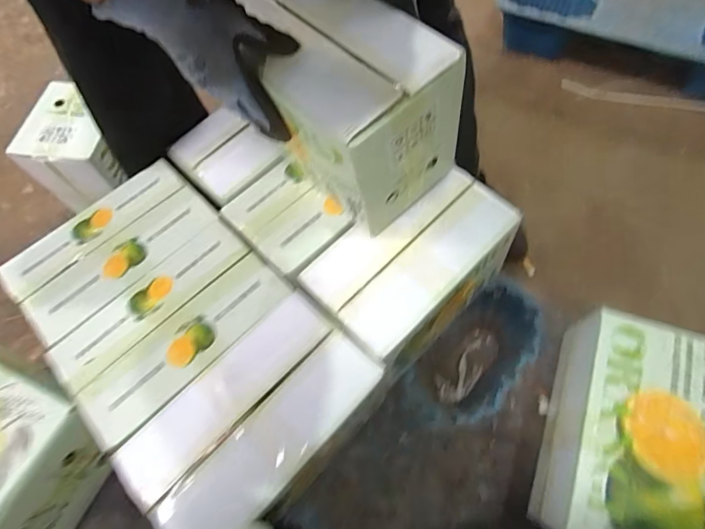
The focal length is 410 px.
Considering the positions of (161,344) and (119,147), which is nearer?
(161,344)

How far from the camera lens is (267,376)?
45.8 cm

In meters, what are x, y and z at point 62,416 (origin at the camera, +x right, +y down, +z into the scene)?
(-0.348, 0.183, 0.507)

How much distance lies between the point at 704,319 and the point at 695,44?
0.637 meters

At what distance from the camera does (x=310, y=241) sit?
1.755ft

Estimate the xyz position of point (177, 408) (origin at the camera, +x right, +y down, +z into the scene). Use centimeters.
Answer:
(-18.9, 15.7, 45.2)

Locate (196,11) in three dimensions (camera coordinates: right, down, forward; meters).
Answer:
(-0.130, -0.211, 0.347)

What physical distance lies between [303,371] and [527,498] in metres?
0.365

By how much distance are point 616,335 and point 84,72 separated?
0.730m

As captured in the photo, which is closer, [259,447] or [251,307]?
[259,447]

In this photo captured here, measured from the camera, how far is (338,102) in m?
0.376

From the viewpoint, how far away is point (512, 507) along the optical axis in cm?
53.5

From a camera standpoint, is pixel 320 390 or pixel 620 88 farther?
pixel 620 88

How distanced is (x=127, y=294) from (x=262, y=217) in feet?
0.631

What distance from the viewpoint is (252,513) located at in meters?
0.396

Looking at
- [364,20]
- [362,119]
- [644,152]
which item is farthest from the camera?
[644,152]

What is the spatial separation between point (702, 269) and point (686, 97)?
478 mm

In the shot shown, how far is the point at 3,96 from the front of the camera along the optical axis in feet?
4.176

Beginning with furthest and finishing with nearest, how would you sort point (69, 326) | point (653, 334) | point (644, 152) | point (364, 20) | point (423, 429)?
point (644, 152) > point (423, 429) > point (69, 326) > point (653, 334) > point (364, 20)

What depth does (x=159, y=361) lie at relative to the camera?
47.9 centimetres

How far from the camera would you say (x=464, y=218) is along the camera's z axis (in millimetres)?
523

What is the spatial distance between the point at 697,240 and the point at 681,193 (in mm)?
129

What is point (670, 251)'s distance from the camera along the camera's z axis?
2.880 feet
